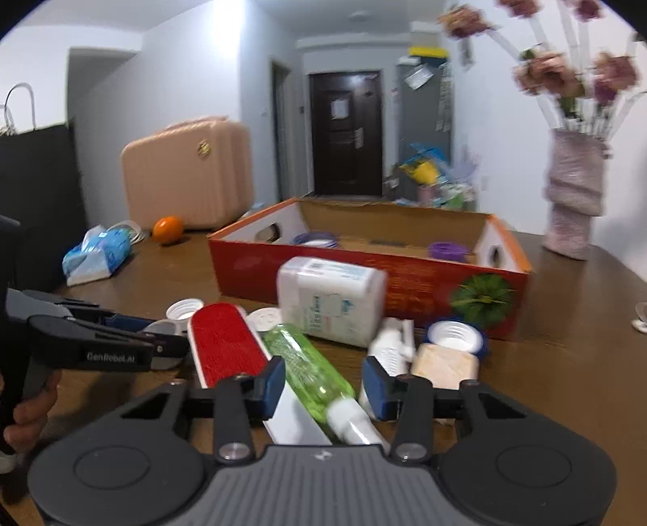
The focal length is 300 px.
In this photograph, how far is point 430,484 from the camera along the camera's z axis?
4.8cm

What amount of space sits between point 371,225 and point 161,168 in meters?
0.464

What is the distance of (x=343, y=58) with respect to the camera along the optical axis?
3.685 m

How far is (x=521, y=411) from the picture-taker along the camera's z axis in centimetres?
6.9

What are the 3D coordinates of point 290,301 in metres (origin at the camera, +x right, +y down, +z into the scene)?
(-0.028, 0.010, 0.252)

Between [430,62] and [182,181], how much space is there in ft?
9.922

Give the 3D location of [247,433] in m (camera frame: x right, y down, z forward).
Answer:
(-0.019, 0.036, 0.068)

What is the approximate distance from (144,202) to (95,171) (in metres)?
3.797

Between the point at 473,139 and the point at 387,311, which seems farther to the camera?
the point at 473,139

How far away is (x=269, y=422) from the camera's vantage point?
16.3cm

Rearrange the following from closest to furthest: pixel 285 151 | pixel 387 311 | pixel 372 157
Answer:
pixel 387 311, pixel 285 151, pixel 372 157

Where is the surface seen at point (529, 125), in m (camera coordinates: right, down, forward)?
(0.874, -0.702, 0.918)

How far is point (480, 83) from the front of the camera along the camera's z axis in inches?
57.02

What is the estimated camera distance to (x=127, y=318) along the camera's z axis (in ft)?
0.759

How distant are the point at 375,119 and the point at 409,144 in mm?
1917

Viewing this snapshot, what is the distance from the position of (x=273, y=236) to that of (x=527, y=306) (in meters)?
0.360

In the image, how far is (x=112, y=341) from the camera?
14.7 cm

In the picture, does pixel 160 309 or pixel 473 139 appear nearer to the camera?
pixel 160 309

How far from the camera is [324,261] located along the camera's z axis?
25.4cm

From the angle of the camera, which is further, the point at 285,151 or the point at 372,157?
the point at 372,157

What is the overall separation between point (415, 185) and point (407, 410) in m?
3.086

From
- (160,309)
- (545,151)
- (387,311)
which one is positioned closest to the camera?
(387,311)

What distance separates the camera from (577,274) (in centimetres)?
37.3
